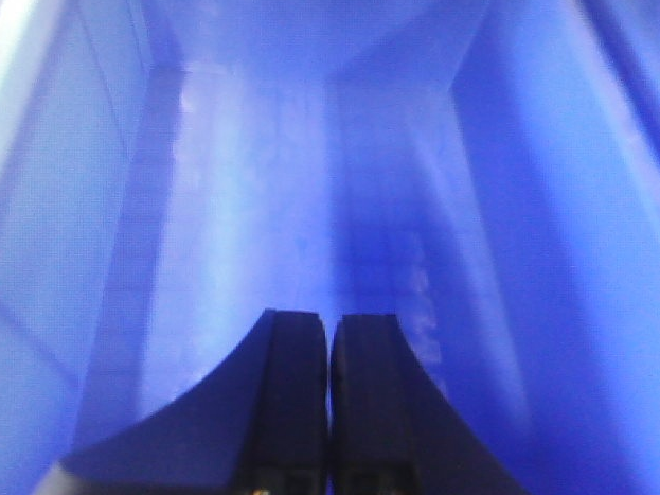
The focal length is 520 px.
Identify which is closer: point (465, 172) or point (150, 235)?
point (150, 235)

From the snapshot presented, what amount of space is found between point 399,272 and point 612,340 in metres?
0.164

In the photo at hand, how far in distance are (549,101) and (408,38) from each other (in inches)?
7.09

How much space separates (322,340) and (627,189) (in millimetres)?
259

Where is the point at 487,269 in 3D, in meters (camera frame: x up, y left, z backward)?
(-0.018, -0.132, -0.443)

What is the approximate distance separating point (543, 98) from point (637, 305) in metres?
0.168

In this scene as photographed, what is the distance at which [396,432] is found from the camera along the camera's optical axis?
77mm

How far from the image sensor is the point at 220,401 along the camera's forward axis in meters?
0.080

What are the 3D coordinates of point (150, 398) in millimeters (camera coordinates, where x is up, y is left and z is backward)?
(-99, 118, -348)

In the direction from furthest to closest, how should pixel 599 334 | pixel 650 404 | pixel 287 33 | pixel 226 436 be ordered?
pixel 287 33 > pixel 599 334 > pixel 650 404 > pixel 226 436

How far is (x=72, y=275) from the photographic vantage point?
320 mm

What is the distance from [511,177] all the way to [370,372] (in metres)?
0.369

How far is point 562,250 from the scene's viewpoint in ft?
1.165

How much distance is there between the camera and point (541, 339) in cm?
37.4

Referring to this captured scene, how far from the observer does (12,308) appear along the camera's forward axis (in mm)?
246

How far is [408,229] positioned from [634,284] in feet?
0.634

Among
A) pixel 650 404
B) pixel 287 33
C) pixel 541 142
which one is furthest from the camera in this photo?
pixel 287 33

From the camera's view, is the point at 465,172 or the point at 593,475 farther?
the point at 465,172

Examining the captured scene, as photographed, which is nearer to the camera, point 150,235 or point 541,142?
point 541,142

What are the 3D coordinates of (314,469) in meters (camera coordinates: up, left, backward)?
(-0.031, 0.002, -0.075)

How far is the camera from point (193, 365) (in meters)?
0.362

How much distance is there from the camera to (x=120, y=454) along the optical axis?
0.064 metres

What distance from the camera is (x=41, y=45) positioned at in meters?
0.269
